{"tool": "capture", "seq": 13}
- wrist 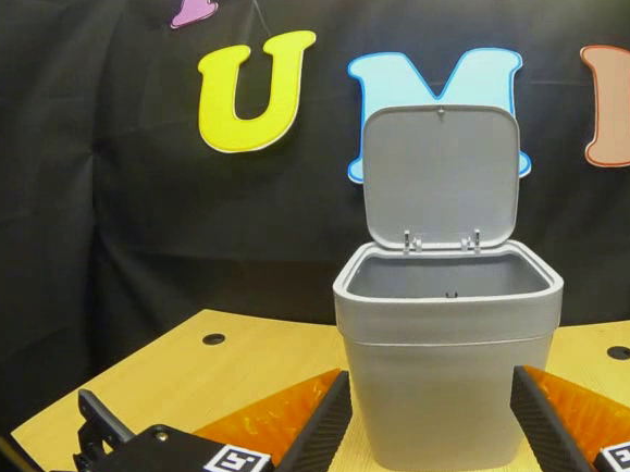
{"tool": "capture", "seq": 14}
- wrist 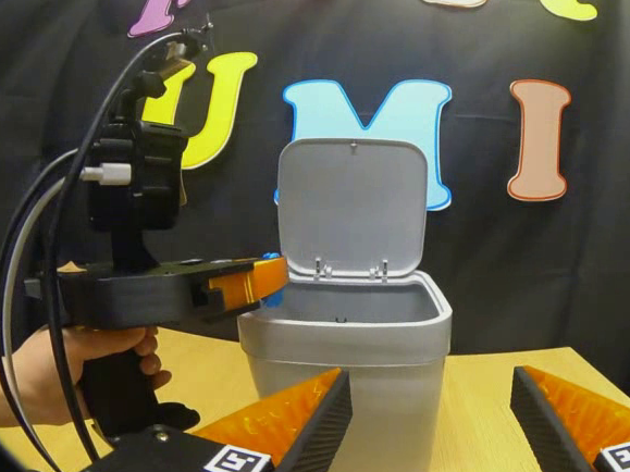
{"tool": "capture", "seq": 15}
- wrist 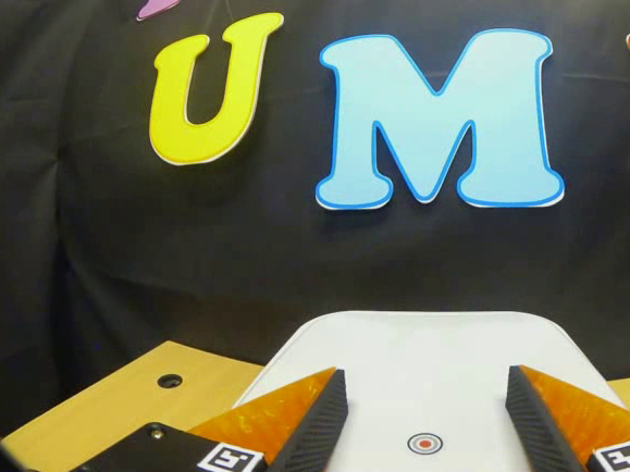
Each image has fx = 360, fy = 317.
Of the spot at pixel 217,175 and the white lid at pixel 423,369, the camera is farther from the spot at pixel 217,175.
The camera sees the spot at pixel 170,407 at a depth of 0.522 m.
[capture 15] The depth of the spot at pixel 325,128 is 0.472 m.
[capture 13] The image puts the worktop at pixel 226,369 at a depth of 0.622 m.
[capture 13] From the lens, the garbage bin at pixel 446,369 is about 0.261 m away.
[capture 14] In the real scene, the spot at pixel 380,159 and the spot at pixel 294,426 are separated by 0.362 m, point to point.
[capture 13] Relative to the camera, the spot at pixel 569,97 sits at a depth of 0.463 m.
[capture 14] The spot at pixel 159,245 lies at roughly 0.770 m from the camera.
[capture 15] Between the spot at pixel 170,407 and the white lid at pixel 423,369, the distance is 0.544 m.
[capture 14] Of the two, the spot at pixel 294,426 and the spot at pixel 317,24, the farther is the spot at pixel 317,24.
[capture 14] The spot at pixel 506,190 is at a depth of 0.601 m.
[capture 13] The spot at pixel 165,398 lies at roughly 0.511 m from the camera.
